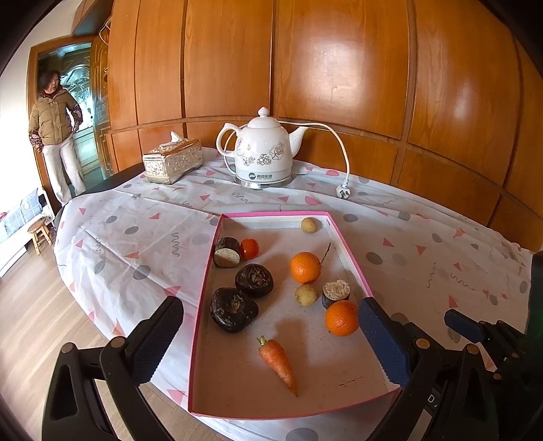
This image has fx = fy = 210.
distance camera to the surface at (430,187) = 0.44 meters
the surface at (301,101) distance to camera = 0.48 meters
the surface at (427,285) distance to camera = 0.25 meters
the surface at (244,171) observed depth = 0.48 meters
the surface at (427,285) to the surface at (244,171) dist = 0.45 meters
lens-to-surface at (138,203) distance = 0.45 meters
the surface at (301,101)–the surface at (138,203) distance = 0.51 meters
